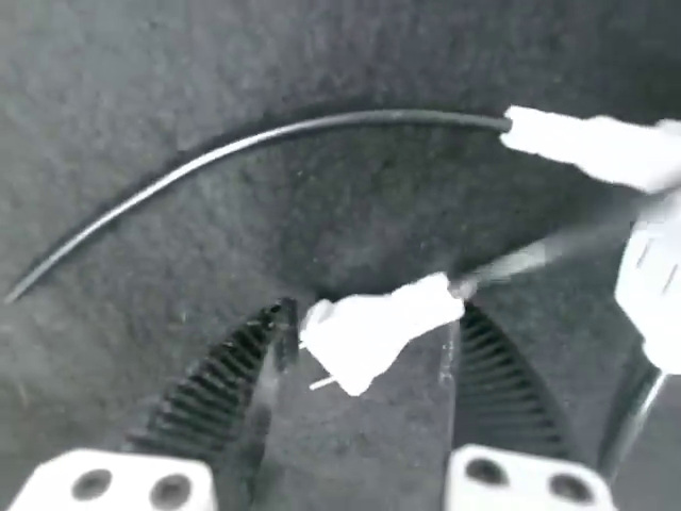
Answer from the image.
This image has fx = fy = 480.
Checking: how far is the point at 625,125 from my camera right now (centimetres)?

roughly 9.9 cm

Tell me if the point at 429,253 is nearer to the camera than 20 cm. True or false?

true

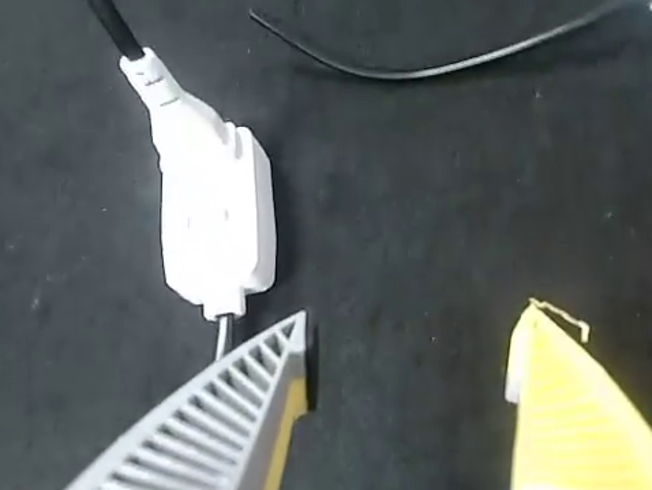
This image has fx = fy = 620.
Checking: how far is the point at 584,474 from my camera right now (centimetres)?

roughly 8.6 cm

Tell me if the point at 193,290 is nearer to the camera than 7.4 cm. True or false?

false

